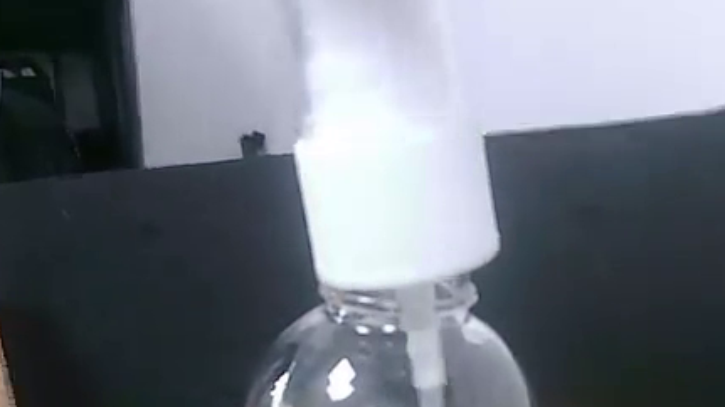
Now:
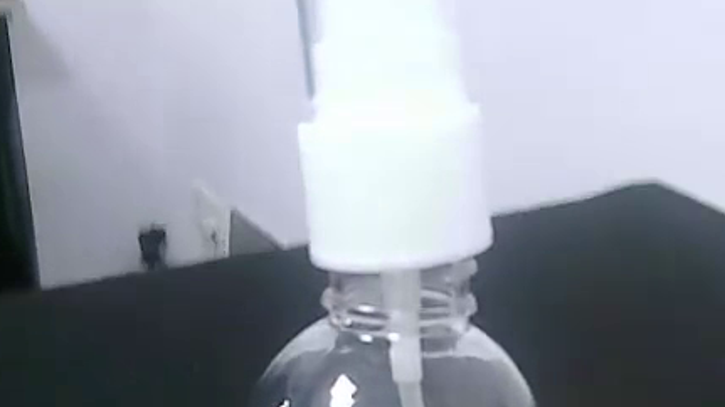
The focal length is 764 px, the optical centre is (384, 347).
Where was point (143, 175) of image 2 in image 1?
[247, 81]
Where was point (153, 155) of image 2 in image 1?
[258, 61]
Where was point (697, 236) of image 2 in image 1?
out of view
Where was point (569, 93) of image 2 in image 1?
[699, 3]
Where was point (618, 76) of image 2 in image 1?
out of view
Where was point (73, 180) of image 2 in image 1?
[179, 82]
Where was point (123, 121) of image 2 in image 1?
[231, 24]
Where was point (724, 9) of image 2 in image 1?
out of view
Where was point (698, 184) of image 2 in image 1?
out of view
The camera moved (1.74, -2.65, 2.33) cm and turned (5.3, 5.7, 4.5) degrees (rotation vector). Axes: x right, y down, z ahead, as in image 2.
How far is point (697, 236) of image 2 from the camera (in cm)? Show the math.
In image 1: out of view, so can't triangulate
Depth ≈ 63.3 cm
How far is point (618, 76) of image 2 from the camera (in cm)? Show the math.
In image 1: out of view, so can't triangulate
Depth ≈ 75.5 cm
